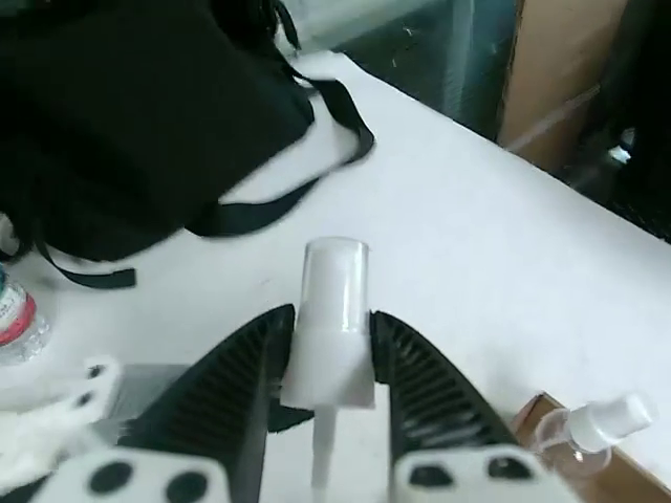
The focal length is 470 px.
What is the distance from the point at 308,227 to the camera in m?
0.526

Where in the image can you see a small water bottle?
(16, 319)

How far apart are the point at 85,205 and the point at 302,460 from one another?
12.88 inches

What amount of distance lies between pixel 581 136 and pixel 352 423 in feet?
4.569

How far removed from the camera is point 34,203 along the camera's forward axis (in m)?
0.464

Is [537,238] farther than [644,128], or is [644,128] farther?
[644,128]

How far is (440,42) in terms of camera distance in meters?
1.064

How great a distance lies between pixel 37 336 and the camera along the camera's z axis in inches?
17.22

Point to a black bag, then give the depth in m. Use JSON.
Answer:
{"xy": [137, 115], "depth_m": 0.456}

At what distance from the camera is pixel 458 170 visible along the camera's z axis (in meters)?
0.569

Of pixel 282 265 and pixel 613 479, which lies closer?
pixel 613 479

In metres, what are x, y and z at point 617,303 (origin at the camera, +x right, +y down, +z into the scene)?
(0.251, 0.048, 0.440)

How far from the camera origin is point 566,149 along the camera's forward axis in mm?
1451

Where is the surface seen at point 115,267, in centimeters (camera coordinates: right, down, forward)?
(-24.4, 1.7, 50.4)

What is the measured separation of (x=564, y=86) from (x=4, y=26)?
121.6 cm

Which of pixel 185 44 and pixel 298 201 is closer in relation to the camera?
pixel 185 44

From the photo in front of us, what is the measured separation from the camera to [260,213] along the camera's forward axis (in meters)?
0.535

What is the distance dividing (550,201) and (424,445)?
1.639 feet

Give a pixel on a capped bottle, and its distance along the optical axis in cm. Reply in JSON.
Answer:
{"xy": [592, 424], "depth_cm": 25.0}

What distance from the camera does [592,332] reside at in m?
0.423
